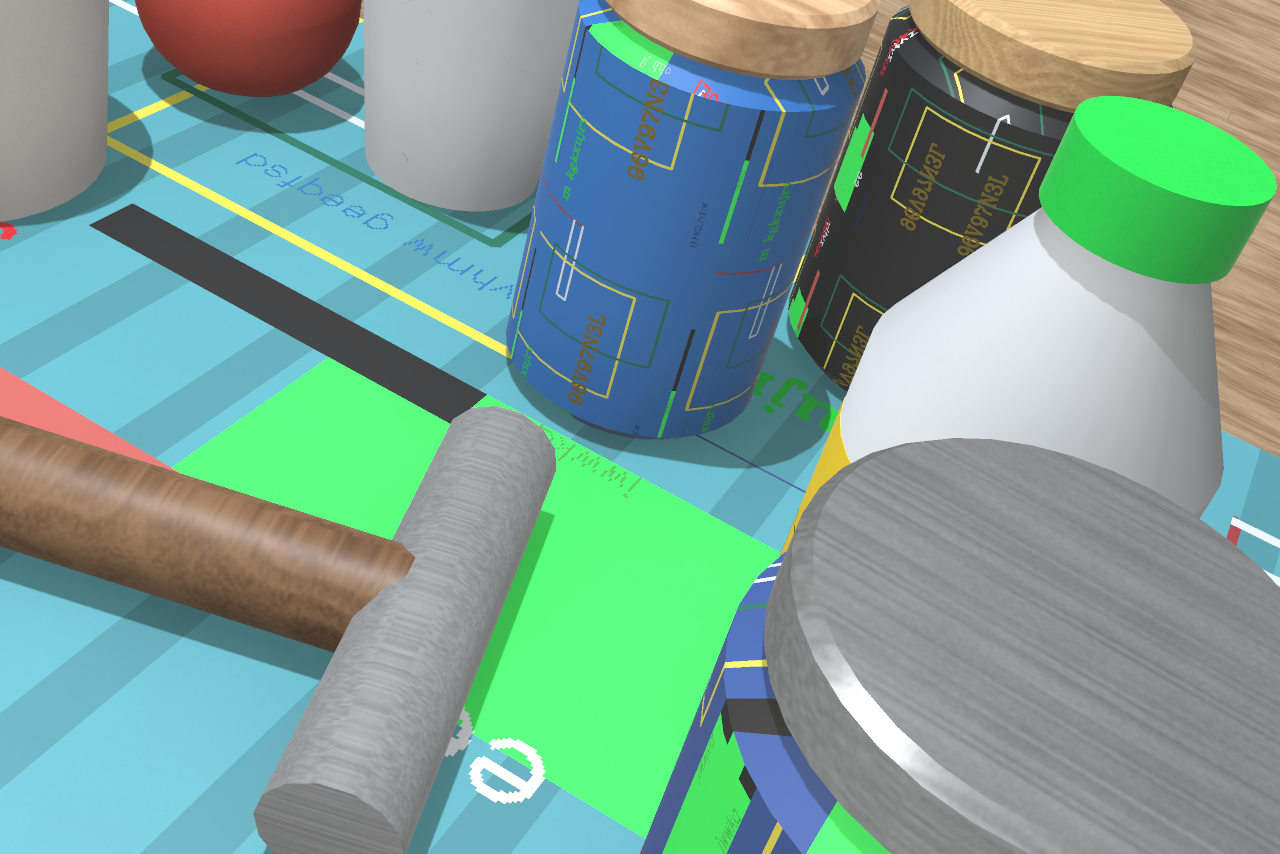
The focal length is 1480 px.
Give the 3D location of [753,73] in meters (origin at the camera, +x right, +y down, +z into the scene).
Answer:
(0.024, -0.074, 0.312)

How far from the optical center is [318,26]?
17.13 inches

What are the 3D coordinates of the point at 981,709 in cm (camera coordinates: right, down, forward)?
(3.7, 3.0, 15.9)

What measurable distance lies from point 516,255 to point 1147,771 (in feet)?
0.982

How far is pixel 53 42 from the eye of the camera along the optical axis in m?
0.366

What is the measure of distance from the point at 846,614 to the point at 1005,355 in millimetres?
68

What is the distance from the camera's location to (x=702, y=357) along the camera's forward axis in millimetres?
357

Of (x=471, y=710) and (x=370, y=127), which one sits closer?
(x=471, y=710)

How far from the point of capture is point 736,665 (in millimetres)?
182

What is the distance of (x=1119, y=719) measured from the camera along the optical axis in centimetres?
16.3

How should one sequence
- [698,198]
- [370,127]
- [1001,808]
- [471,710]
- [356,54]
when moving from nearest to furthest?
[1001,808]
[471,710]
[698,198]
[370,127]
[356,54]

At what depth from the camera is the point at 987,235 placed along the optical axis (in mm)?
368

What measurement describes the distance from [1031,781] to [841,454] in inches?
3.78

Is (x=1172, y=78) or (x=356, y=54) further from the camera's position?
(x=356, y=54)

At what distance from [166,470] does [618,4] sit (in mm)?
135

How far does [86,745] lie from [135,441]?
0.085 m

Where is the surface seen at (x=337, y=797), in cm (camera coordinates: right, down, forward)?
(-5.0, 6.2, 24.7)

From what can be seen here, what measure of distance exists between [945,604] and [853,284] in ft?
0.763

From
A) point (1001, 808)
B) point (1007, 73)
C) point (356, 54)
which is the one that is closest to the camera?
point (1001, 808)

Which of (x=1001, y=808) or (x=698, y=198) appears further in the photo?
(x=698, y=198)

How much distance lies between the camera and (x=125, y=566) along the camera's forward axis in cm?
28.7

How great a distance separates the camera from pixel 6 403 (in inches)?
13.16

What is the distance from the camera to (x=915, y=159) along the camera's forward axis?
1.209ft
